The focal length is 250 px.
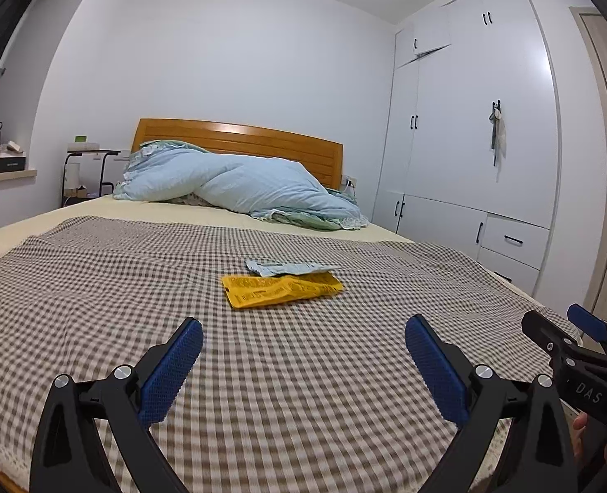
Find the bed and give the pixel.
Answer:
[100,268]

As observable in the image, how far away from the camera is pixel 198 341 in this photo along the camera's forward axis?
0.320 feet

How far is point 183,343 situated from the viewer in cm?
8.4

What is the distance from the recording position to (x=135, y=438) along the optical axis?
0.036 m

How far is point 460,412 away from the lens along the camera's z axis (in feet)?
0.170

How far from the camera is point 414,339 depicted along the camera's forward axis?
9.5 cm

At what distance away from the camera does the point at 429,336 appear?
84 millimetres

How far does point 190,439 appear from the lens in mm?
92

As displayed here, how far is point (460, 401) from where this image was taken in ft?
0.177

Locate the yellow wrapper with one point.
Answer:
(282, 291)

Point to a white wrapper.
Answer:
(290, 267)
